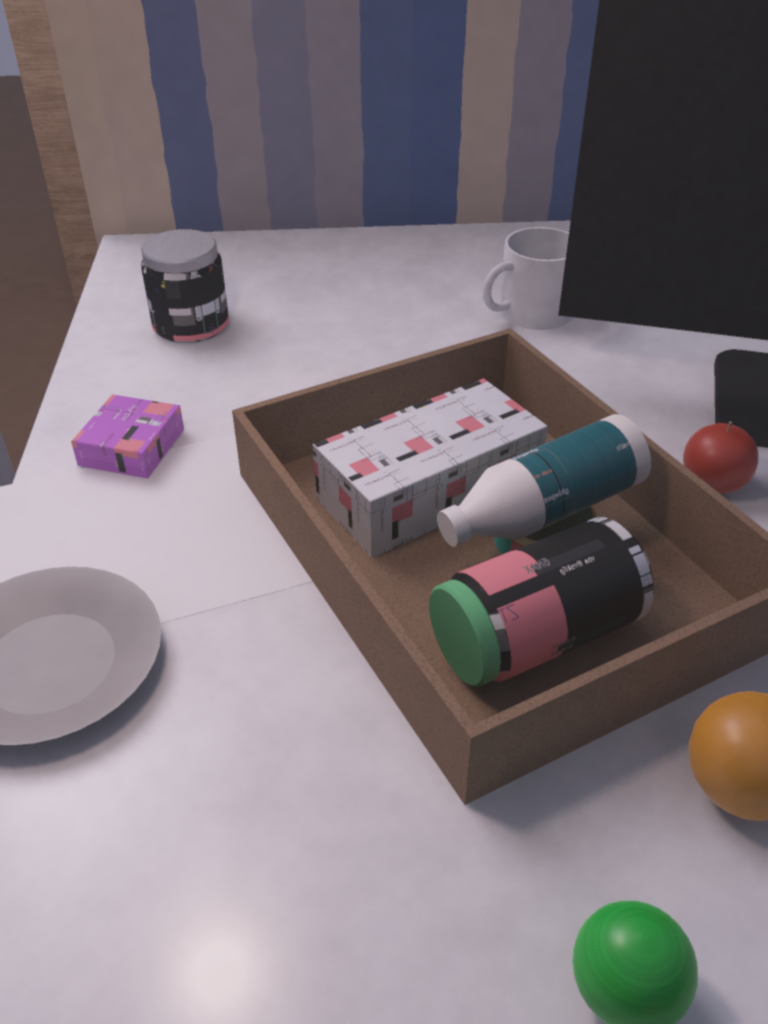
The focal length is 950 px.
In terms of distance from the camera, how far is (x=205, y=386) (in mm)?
1014

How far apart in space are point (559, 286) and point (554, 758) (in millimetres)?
597

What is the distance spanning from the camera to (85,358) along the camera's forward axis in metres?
1.057

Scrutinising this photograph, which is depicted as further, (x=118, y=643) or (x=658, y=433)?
(x=658, y=433)

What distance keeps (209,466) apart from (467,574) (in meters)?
0.335

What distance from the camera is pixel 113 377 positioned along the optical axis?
1028mm

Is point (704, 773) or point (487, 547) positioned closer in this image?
point (704, 773)

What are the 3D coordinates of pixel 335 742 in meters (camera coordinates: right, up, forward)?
(-0.034, -0.163, 0.671)

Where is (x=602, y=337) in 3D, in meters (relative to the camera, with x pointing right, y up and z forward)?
(0.251, 0.200, 1.087)

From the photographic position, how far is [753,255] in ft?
2.921

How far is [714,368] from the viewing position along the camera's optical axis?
1.030 metres

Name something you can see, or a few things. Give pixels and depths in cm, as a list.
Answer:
- mug [530, 278]: 106.2 cm
- jar [541, 601]: 66.4 cm

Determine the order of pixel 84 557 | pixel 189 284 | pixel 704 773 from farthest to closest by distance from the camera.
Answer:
pixel 189 284
pixel 84 557
pixel 704 773

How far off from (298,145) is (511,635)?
83.2 cm

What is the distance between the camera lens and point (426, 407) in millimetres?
865

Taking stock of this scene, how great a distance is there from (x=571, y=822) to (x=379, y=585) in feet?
0.819

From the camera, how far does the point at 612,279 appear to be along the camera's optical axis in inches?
37.00

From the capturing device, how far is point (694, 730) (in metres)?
0.622
